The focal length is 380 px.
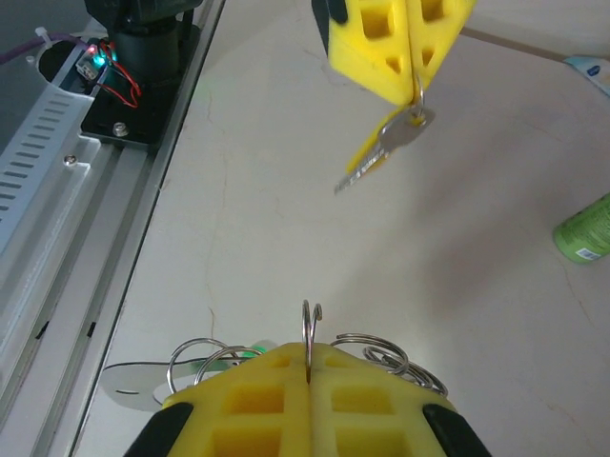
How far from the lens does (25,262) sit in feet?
0.889

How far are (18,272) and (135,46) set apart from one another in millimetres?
210

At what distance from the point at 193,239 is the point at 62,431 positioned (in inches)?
6.04

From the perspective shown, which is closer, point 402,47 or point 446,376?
point 402,47

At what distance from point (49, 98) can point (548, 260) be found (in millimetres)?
521

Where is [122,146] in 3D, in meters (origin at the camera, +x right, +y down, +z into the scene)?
(-0.166, -0.076, 0.342)

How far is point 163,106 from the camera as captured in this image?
0.365 metres

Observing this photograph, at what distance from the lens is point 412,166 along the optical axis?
413 mm

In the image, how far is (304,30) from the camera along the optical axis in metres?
0.504

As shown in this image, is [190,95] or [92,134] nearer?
[92,134]

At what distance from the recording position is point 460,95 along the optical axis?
1.663 feet

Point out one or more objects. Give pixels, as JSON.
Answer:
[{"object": "yellow key", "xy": [376, 153]}]

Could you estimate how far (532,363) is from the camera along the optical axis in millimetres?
321

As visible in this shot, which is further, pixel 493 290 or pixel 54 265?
pixel 493 290

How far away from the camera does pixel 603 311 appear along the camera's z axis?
368 mm

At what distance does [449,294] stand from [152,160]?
297 mm

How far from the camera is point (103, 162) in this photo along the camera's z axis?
0.329m

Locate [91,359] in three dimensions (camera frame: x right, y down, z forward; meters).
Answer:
(-0.142, 0.088, 0.249)
